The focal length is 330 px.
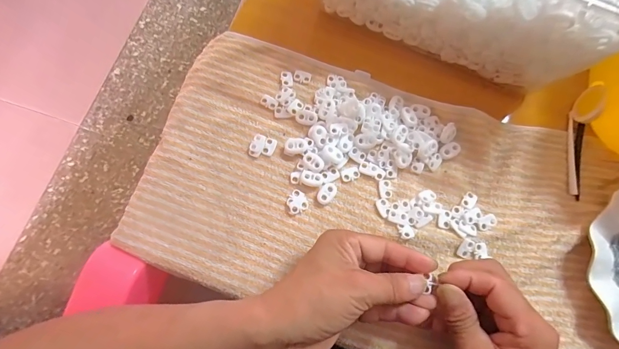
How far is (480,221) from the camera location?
322mm

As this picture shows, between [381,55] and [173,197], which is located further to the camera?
[381,55]

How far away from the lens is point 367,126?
33.6cm

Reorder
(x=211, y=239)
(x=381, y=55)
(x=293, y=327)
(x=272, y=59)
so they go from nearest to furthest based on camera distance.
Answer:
(x=293, y=327)
(x=211, y=239)
(x=272, y=59)
(x=381, y=55)

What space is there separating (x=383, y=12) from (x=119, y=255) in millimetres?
344

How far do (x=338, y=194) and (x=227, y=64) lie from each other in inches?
7.19

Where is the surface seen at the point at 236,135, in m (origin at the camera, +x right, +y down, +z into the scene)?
(-0.075, -0.040, 0.339)

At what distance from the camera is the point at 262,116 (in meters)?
0.345

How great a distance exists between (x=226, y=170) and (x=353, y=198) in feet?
0.420

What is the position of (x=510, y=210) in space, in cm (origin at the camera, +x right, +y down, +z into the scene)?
(20.2, 3.6, 33.2)

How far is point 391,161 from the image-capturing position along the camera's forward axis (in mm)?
334

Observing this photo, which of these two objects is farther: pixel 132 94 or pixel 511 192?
pixel 132 94

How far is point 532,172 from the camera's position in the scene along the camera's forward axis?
0.343 meters

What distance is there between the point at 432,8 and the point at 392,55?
11.6 centimetres

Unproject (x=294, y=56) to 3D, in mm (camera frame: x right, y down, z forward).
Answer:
(-16, -128, 360)

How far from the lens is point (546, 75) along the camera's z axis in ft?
1.053

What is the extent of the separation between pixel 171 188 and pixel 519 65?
0.359m

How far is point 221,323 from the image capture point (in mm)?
222

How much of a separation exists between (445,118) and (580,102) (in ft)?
0.489

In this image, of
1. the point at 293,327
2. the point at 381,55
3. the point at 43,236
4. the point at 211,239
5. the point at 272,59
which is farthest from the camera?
the point at 43,236

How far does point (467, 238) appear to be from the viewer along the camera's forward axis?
0.317 m

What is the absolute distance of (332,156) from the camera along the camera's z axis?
1.058 feet

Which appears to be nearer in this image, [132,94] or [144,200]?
[144,200]
